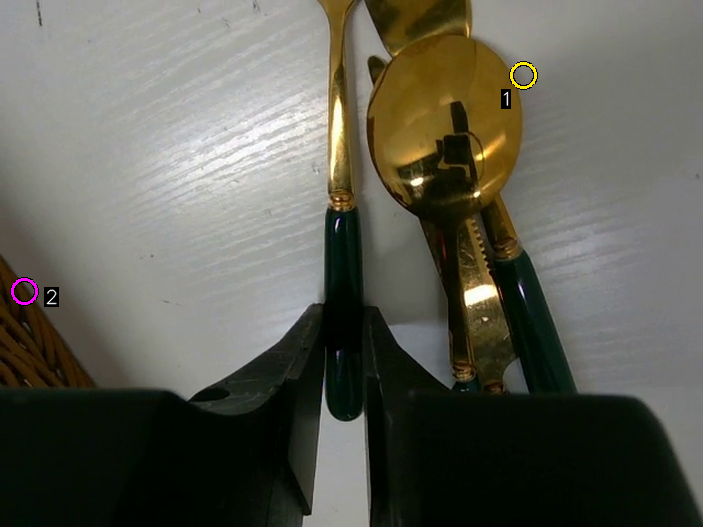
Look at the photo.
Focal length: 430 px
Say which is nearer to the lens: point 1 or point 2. point 1
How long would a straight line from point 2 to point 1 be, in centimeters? 19.4
